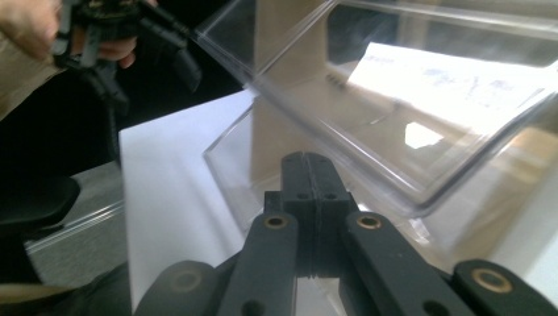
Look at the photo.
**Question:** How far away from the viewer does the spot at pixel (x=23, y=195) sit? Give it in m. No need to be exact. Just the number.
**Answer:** 0.40

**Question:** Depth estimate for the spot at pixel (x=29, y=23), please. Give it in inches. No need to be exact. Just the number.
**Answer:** 11

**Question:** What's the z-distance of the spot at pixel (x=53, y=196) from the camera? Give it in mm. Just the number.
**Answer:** 401

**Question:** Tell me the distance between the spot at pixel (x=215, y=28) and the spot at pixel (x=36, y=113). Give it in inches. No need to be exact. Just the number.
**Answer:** 55

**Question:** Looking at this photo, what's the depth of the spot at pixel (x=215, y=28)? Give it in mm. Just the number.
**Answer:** 266

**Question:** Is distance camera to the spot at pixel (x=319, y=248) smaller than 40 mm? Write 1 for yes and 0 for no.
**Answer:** 0

